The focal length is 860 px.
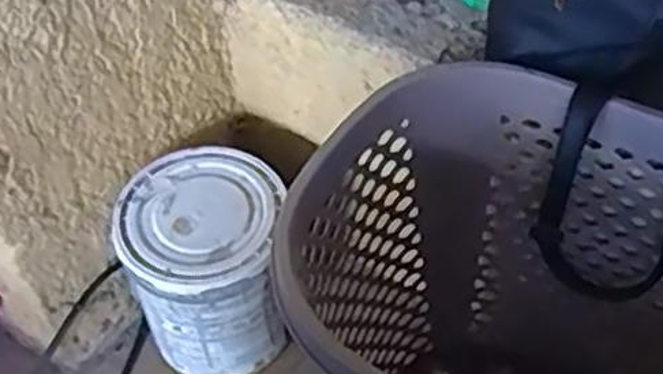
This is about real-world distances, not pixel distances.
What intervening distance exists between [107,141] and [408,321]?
1.158 ft

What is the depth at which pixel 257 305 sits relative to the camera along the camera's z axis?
2.876ft

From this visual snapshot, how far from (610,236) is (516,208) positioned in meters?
0.089

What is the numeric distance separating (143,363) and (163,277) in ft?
0.678

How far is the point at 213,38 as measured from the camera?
919 mm

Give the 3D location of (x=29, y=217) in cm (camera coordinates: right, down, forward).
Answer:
(-28.6, 2.9, 82.8)

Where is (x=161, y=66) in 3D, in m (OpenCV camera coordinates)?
(-0.171, -0.122, 0.873)

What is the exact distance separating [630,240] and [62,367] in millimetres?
619

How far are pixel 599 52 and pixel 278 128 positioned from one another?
0.408m

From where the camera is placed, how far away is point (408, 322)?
0.882m

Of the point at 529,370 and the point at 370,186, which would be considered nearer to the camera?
the point at 370,186

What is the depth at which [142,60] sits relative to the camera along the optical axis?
0.850 metres

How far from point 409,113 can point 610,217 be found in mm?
209

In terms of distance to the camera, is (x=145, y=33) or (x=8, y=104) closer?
(x=8, y=104)

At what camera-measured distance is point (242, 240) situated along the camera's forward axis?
2.769 feet

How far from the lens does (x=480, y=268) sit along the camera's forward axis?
873 millimetres

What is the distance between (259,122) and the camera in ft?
3.245

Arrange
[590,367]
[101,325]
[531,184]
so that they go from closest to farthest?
1. [531,184]
2. [590,367]
3. [101,325]

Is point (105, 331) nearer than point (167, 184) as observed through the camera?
No

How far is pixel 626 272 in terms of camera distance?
778 mm

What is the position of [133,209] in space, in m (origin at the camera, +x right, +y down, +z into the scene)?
(-0.198, 0.022, 0.871)

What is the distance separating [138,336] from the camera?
1016 millimetres

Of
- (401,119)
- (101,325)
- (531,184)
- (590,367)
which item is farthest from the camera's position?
(101,325)
